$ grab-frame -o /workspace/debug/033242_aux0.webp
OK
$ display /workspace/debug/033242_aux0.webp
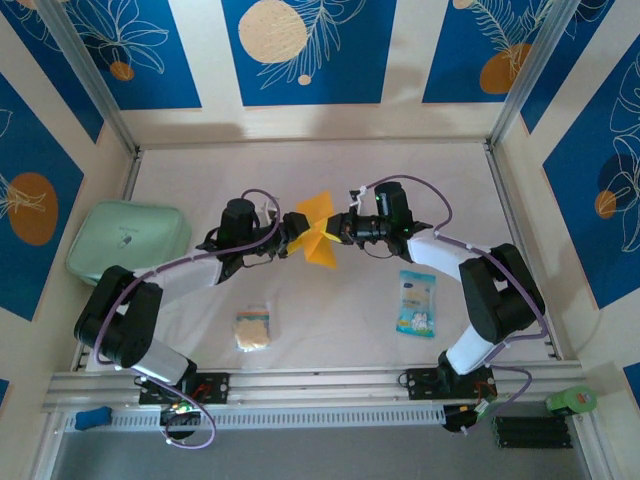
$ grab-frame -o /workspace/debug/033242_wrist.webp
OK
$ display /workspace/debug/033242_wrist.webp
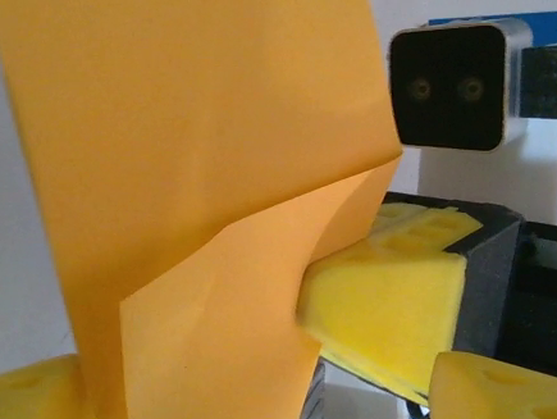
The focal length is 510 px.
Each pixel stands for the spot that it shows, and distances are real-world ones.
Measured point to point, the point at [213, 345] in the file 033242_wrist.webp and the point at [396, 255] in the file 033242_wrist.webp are 5cm apart.
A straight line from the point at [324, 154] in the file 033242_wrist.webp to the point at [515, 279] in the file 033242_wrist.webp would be 9cm long.
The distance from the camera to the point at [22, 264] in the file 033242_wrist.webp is 22cm.
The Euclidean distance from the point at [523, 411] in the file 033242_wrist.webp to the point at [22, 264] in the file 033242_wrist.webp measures 21cm.
